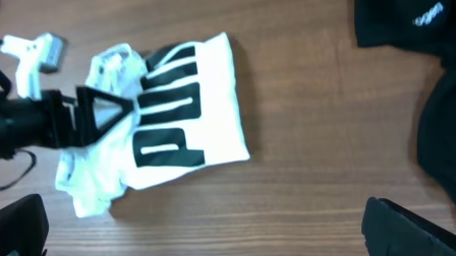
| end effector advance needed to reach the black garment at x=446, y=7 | 0.267 metres |
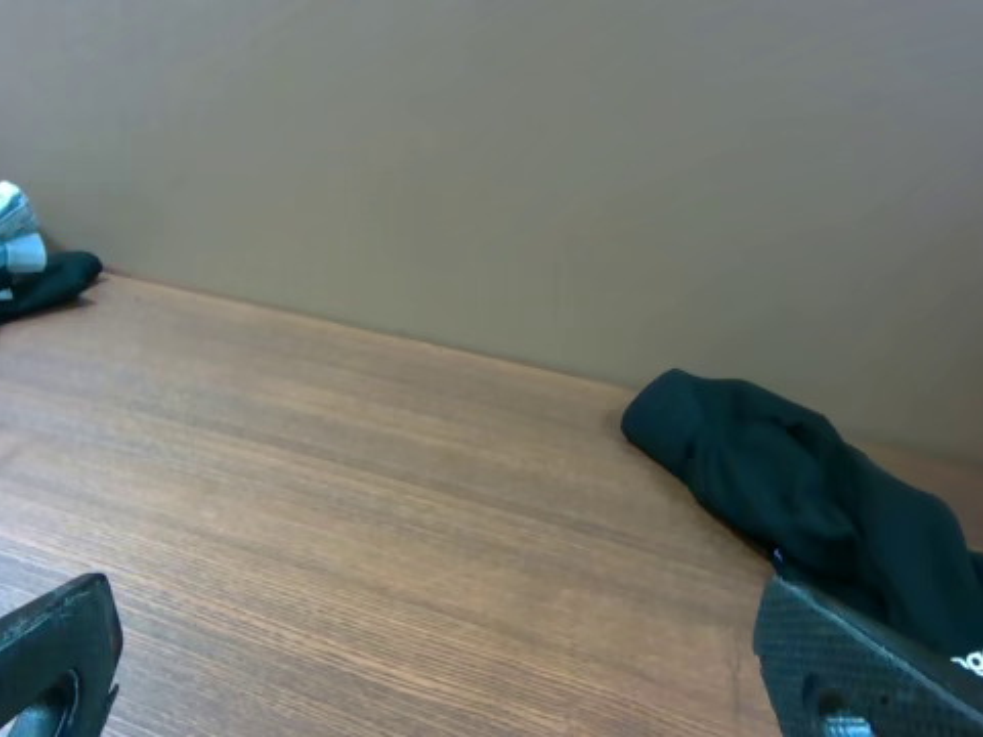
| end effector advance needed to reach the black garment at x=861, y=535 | 0.227 metres |
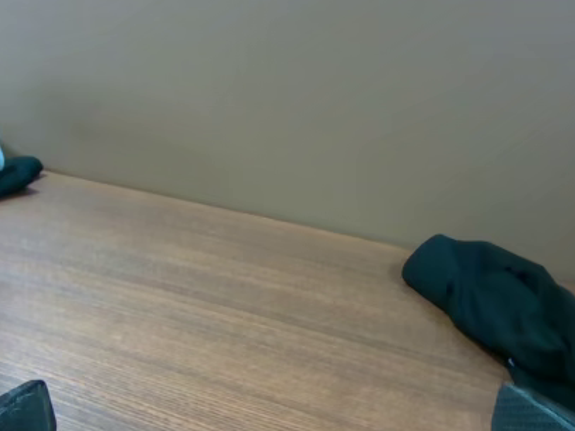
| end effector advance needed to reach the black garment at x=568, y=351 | 0.224 metres |
